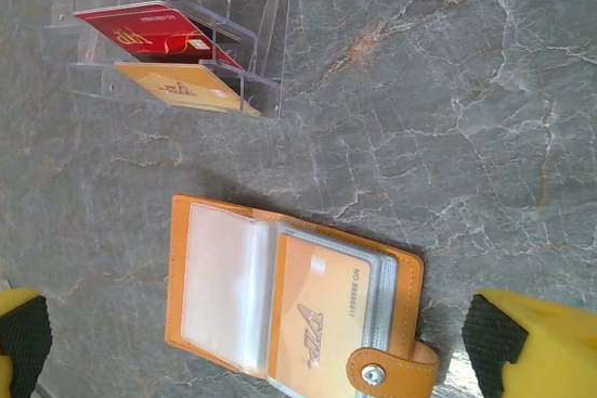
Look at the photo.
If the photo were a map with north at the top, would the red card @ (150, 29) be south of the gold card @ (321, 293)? no
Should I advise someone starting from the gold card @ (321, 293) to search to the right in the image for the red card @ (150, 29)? no
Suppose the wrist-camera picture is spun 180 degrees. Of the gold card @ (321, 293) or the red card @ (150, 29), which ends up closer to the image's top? the gold card
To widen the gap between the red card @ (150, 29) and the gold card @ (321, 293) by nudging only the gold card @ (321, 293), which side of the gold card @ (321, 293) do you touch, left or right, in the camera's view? left
